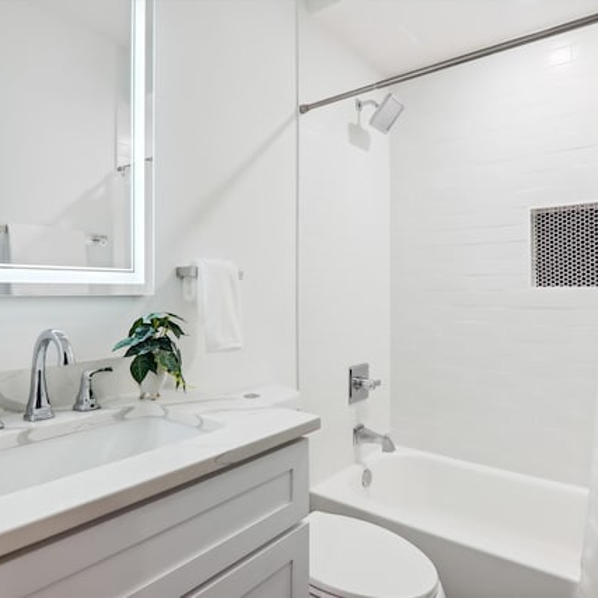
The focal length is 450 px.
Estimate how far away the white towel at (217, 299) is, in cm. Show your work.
Endpoints: (215, 259), (221, 351)
True span: about 27.8 cm
Span in the image = sqrt((221 - 215)^2 + (351 - 259)^2) = 92 px
Depth = focal length * true span / span in the image = 450 * 27.8 / 92 = 136.0 cm
